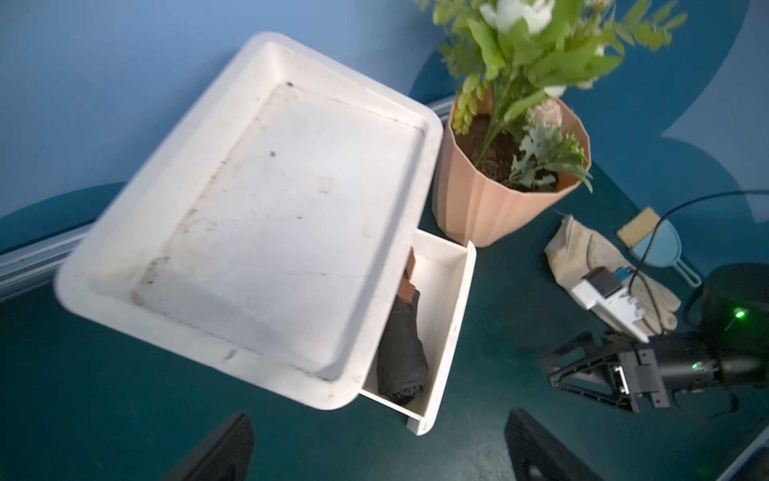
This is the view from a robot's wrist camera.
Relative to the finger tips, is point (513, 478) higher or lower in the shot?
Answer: Lower.
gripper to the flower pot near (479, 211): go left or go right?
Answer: Right.
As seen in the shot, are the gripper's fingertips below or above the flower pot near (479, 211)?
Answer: Below.
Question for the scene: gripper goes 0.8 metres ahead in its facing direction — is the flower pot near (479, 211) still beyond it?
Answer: No.
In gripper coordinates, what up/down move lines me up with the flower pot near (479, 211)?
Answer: Down by 0.036 metres.
